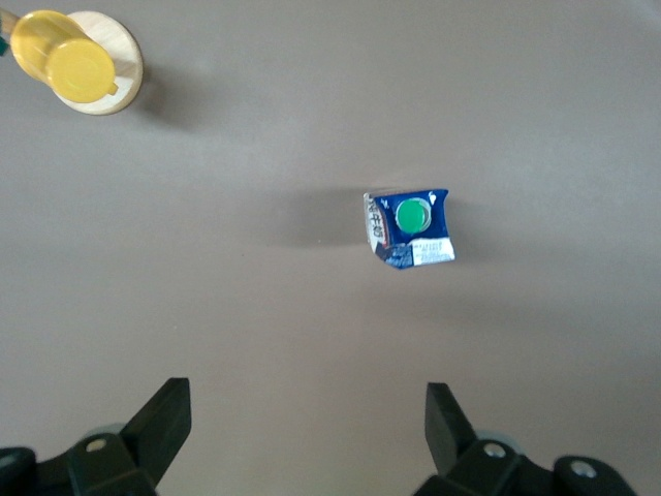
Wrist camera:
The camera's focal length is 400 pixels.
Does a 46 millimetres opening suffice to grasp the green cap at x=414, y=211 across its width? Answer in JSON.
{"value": true}
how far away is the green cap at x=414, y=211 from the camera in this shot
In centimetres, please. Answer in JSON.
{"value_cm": 37.7}
